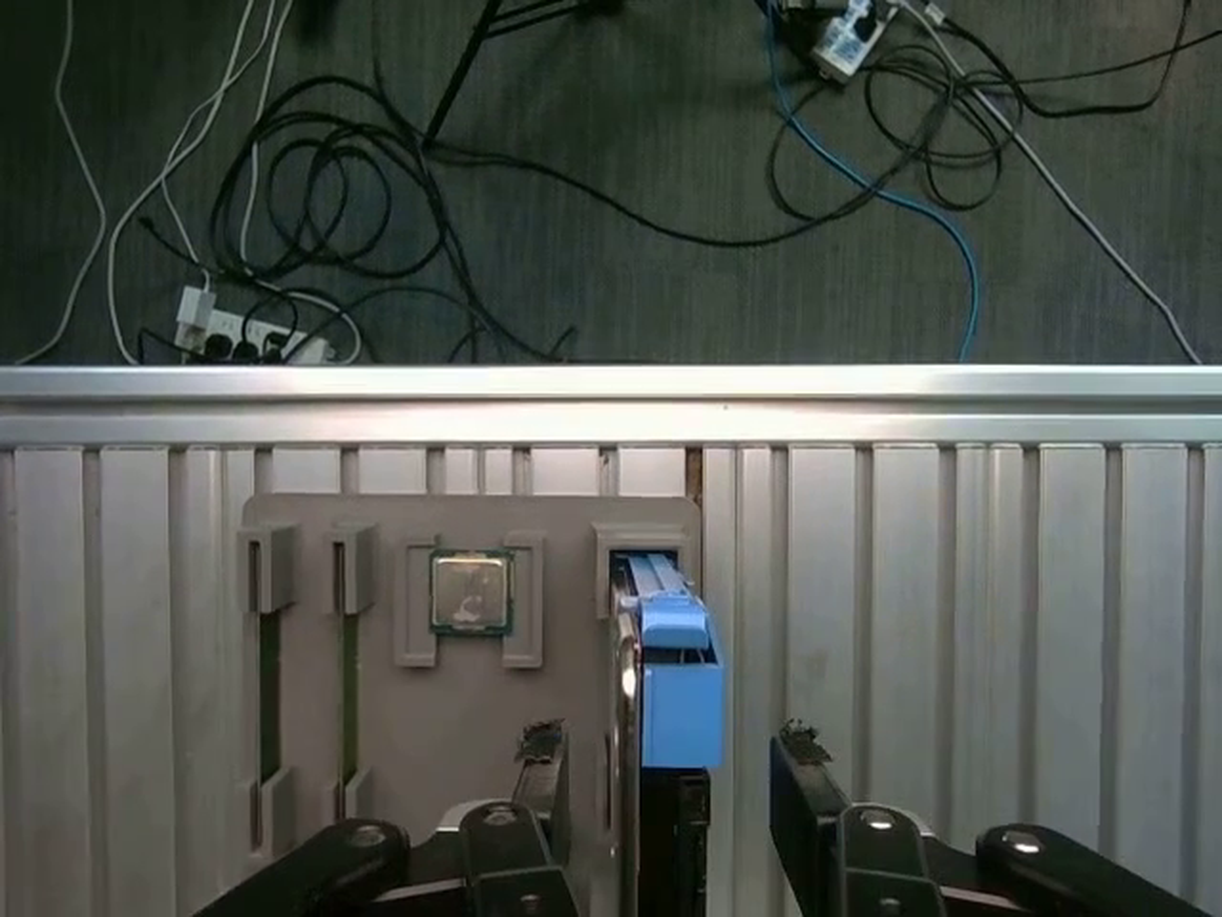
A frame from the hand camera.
1. Suppose a depth sensor read the disk as exactly as far away as the square processor chip located at 468,593, and the reading for the square processor chip located at 468,593 was accurate. Was the reading for the disk too high or too low?
Too high.
2. An arrow drawn on the photo from the disk to the square processor chip located at 468,593 points which way horizontally, left or right?
Left.
3. Suppose a sound pulse were emitted from the camera. Which would it hit later, the disk or the square processor chip located at 468,593?
The square processor chip.
4. Should I advise someone starting from the disk to search to the left in the image for the square processor chip located at 468,593?
Yes.
